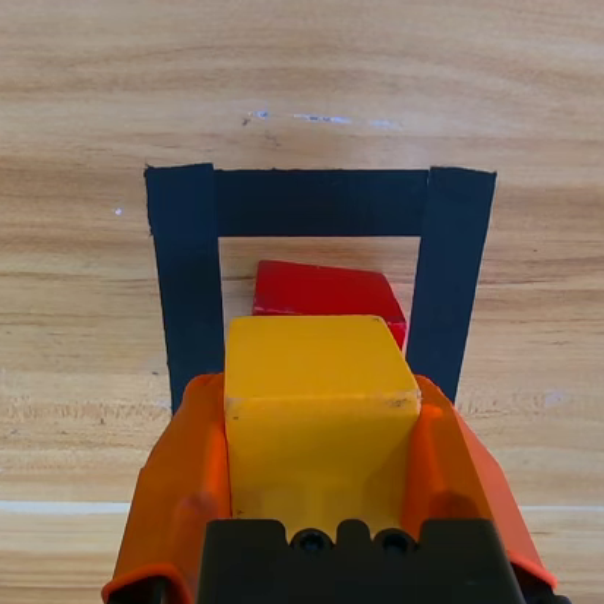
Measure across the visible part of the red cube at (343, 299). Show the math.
Real size ≈ 4.4 cm
Edges: (256, 279), (403, 313)
Apparent size = √((403 - 256)² + (313 - 279)²) = 151 px
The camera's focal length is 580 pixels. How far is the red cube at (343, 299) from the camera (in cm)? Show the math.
Depth = focal length × real size / apparent size = 580 × 4.4 / 151 = 16.9 cm
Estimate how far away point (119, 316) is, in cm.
18.9
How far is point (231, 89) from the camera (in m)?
0.156
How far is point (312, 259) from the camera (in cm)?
17.9
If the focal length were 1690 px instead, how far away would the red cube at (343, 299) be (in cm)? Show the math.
Depth = focal length × real size / apparent size = 1690 × 4.4 / 151 = 49.2 cm
